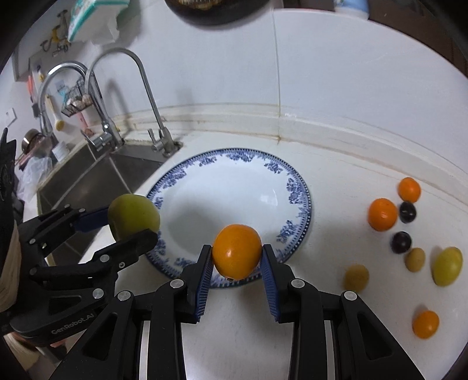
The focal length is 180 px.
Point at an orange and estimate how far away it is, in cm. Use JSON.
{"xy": [236, 250], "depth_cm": 10.6}
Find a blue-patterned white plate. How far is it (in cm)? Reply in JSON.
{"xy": [295, 187], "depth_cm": 21.8}
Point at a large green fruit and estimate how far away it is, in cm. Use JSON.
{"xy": [133, 215], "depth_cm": 12.9}
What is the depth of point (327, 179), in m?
0.237
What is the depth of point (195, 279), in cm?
8.2
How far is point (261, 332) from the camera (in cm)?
12.5
